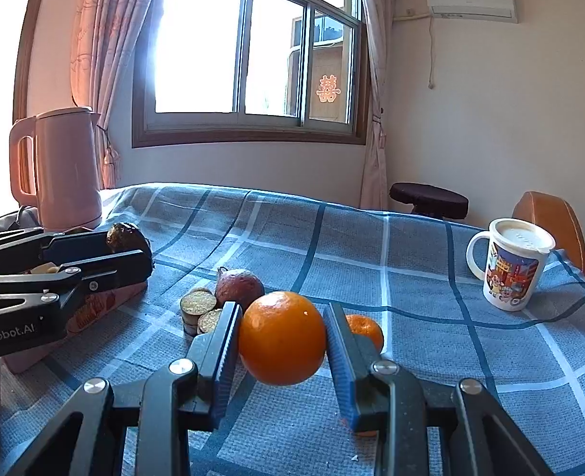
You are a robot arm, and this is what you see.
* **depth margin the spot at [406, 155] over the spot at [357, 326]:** 215.1 cm
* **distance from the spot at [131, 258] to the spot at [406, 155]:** 259.1 cm
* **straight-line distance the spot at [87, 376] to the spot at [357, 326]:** 22.3 cm
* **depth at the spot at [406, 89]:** 221.5 cm
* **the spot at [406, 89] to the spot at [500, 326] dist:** 251.4 cm
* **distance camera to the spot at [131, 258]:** 14.3 cm
